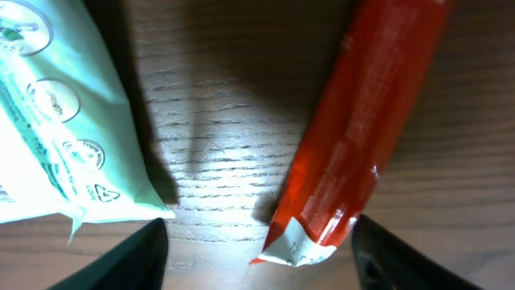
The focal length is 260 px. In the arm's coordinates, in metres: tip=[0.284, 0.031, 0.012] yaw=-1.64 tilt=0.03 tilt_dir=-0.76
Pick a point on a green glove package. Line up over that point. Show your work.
Green glove package: pixel (74, 174)
Going straight down, the gripper lands at: (253, 197)
Gap right in the picture ≈ -0.062 m
Gap up in the picture ≈ 0.025 m
Picture right, in the arm's axes = (cos(yaw), sin(yaw)) = (cos(-1.64), sin(-1.64)) = (-0.069, -0.998)
Picture up, in the arm's axes = (-sin(yaw), cos(yaw)) = (0.998, -0.069)
Move = gap right * picture right + gap up * picture up = -0.062 * (-0.069, -0.998) + 0.025 * (0.998, -0.069) = (0.029, 0.060) m
Target = tip + move = (0.284, 0.031) + (0.029, 0.060) = (0.313, 0.091) m
Distance to move = sqrt(0.029^2 + 0.060^2) = 0.067 m
Lined up already (within 0.02 m)? 0.067 >= 0.02, so no
